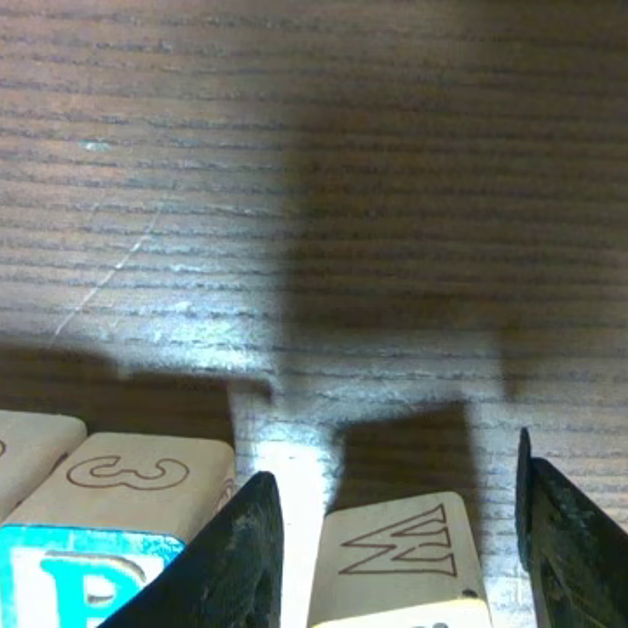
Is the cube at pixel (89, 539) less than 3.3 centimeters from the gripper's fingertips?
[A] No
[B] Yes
A
